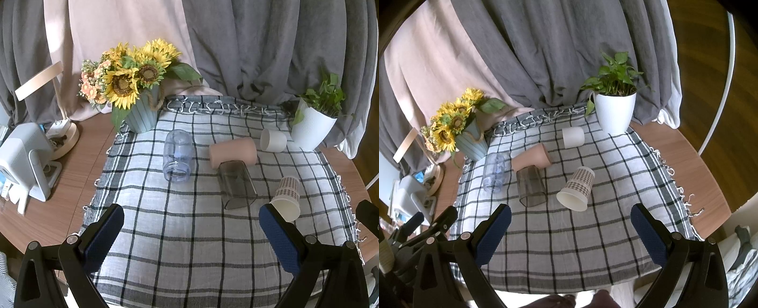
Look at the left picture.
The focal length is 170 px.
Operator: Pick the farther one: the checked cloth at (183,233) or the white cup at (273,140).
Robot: The white cup.
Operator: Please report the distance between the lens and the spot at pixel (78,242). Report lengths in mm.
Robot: About 60 mm.
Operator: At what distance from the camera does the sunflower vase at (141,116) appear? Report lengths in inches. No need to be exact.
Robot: About 18 in.
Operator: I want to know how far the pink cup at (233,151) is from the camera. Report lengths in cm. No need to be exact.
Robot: About 37 cm.
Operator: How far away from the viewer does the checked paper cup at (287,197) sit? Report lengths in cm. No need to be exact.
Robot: About 28 cm.
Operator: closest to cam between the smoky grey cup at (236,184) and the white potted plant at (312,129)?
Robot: The smoky grey cup.
